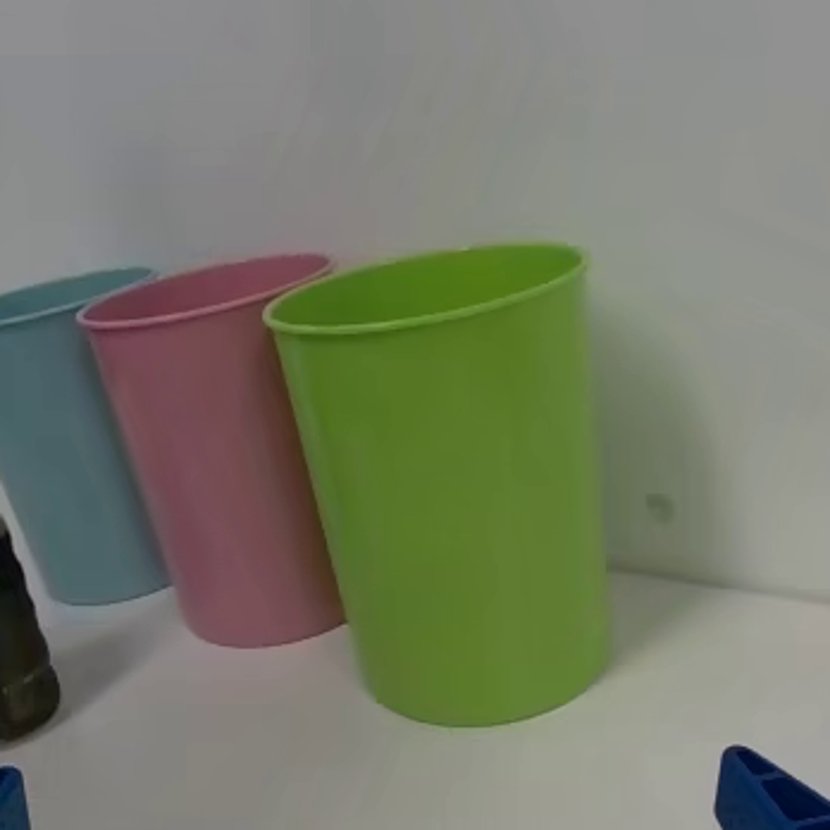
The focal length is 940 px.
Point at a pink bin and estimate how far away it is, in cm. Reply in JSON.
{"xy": [196, 387], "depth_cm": 53.5}
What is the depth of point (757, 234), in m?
0.479
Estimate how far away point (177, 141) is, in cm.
68.2
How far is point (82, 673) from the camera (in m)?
0.632
